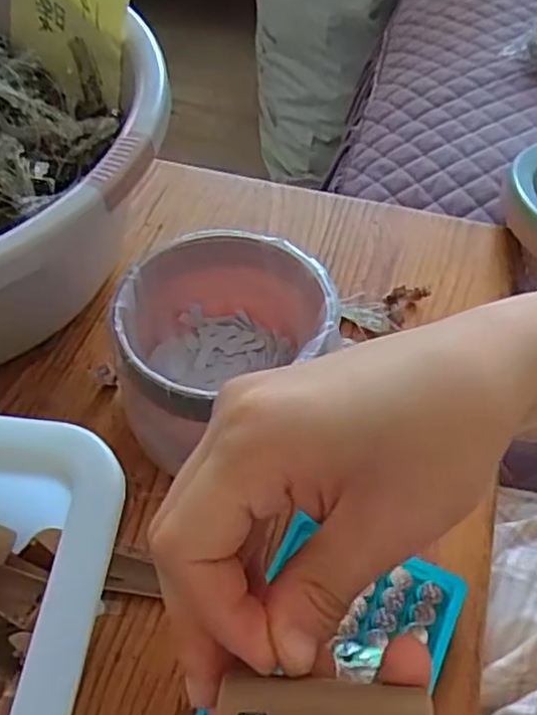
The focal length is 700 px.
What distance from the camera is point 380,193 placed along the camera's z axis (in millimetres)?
708

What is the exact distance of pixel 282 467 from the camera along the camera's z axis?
162mm

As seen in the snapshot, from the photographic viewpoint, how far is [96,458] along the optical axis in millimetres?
271

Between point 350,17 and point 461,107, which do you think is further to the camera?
point 350,17

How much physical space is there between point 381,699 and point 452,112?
2.335ft

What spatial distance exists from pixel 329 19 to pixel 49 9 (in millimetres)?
709

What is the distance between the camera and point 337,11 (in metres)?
1.088

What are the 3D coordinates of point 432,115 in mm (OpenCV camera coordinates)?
(177, -261, 767)

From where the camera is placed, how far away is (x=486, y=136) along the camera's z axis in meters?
0.728

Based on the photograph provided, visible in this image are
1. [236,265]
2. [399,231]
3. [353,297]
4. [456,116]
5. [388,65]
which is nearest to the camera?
[236,265]

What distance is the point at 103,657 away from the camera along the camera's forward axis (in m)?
0.343

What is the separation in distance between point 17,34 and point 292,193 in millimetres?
233

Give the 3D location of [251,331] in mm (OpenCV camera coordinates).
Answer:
(-11, -17, 452)

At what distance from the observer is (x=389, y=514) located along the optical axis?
6.66 inches

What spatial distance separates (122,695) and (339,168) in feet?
1.967

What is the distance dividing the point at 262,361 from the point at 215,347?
3.4 centimetres

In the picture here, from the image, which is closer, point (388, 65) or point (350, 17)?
point (388, 65)

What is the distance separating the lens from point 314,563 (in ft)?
0.573

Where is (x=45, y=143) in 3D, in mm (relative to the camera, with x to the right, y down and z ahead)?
(-135, -129, 432)

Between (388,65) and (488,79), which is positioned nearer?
(488,79)

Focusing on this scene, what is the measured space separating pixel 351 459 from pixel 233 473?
0.094 ft

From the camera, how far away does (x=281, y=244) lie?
0.402 m

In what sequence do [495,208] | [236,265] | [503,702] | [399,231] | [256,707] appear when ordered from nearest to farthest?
[256,707] < [503,702] < [236,265] < [399,231] < [495,208]
